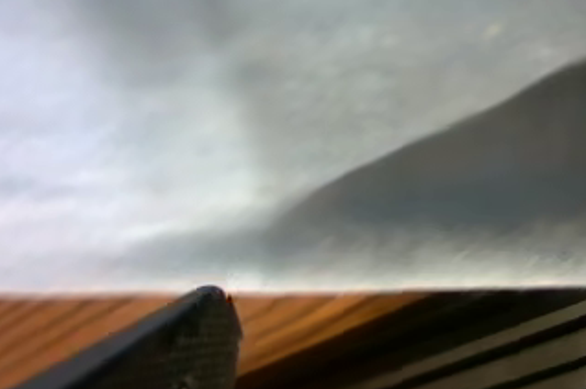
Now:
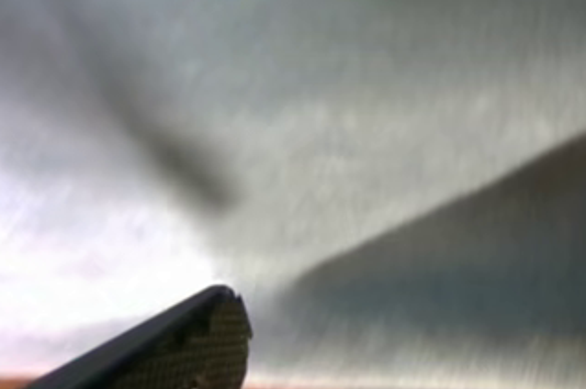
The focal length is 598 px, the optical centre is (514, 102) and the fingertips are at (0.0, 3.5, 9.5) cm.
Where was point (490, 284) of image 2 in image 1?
[494, 188]
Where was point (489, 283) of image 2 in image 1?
[493, 187]
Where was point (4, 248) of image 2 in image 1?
[87, 161]
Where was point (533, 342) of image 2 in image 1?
[535, 231]
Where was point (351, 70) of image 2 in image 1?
out of view
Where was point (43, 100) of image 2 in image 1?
[134, 20]
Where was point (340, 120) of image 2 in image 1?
[376, 42]
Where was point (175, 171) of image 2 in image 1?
[241, 91]
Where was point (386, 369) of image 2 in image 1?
[407, 268]
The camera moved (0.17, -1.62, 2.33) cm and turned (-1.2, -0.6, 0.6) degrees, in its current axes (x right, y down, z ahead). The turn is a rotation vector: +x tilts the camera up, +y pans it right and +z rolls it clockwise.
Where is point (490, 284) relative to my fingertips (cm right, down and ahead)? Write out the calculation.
In image 1: (494, 188)
Lens distortion: small
Without the rotation = (494, 188) rotated by (1.2, 0.6, -0.6) degrees = (501, 175)
Shift in y = 175 − 284 = -109 px
Pixels from centre = 175 − 102 = 73 px
Depth = (focal length × move down − pixels from centre × move ahead) ÷ shift = (598 × (-1.62) − 73 × 2.33) ÷ (-109) = (-968.76 − 170.09) ÷ (-109) = -1138.85 ÷ (-109) = 10.4 cm
Right of the camera = (x − centre x) × depth ÷ focal length = (490 − 514) × 10.4 ÷ 598 = -0.4 cm
Down from the camera = (y − centre y) × depth ÷ focal length = (284 − 102) × 10.4 ÷ 598 = 3.2 cm
Offset = (right, down, depth) − fingertips = (-0.4, 3.2, 10.4) − (0.0, 3.5, 9.5) = (-0.4, -0.3, 0.9) cm
Between the fingers? maybe
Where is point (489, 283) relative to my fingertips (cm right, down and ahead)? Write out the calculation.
In image 1: (493, 187)
Lens distortion: small
Without the rotation = (493, 187) rotated by (1.2, 0.6, -0.6) degrees = (500, 174)
Shift in y = 174 − 283 = -109 px
Pixels from centre = 174 − 102 = 72 px
Depth = (focal length × move down − pixels from centre × move ahead) ÷ shift = (598 × (-1.62) − 72 × 2.33) ÷ (-109) = (-968.76 − 167.76) ÷ (-109) = -1136.52 ÷ (-109) = 10.4 cm
Right of the camera = (x − centre x) × depth ÷ focal length = (489 − 514) × 10.4 ÷ 598 = -0.4 cm
Down from the camera = (y − centre y) × depth ÷ focal length = (283 − 102) × 10.4 ÷ 598 = 3.1 cm
Offset = (right, down, depth) − fingertips = (-0.4, 3.1, 10.4) − (0.0, 3.5, 9.5) = (-0.4, -0.4, 0.9) cm
Between the fingers? maybe
